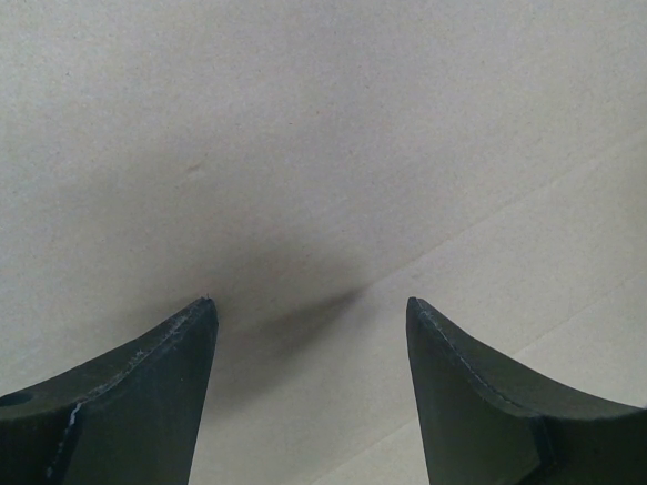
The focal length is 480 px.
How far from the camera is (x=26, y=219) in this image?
13.2 cm

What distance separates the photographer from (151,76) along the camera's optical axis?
5.20 inches

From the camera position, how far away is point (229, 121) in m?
0.14

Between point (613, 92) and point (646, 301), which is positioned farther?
point (646, 301)

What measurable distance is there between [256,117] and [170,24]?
3.3cm

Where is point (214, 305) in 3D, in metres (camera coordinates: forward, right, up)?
(0.154, -0.035, -0.020)

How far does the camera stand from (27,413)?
62 millimetres

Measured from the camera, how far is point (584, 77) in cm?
17.4

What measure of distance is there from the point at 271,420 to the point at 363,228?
76 mm

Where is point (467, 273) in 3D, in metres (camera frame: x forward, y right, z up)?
(0.180, 0.055, -0.012)

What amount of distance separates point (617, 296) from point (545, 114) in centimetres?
9.3

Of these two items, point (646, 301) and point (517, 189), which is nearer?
point (517, 189)

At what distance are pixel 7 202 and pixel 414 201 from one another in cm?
12.2

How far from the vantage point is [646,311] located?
21.6cm

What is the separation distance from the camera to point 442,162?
0.17 meters

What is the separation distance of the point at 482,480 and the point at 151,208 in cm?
11.1

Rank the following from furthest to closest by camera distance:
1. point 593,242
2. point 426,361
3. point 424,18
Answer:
point 593,242 > point 424,18 > point 426,361

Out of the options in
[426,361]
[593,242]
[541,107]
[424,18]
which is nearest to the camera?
[426,361]

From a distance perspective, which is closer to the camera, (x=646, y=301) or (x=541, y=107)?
(x=541, y=107)

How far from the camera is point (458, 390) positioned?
0.09 m

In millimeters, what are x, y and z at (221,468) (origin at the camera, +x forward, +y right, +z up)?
(170, -36, -80)

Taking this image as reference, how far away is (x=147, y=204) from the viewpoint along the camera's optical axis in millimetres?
140
